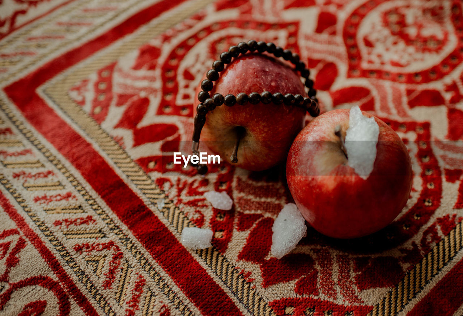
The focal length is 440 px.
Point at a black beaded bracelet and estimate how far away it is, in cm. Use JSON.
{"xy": [252, 96], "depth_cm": 26.1}
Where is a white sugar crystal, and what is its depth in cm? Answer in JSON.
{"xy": [361, 142], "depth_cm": 24.1}
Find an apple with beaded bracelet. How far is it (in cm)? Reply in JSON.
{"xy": [253, 105], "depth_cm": 26.9}
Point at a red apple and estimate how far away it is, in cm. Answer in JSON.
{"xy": [342, 183], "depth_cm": 24.3}
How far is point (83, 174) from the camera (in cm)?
31.3
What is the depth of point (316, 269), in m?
0.278
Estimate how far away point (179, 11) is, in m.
0.399
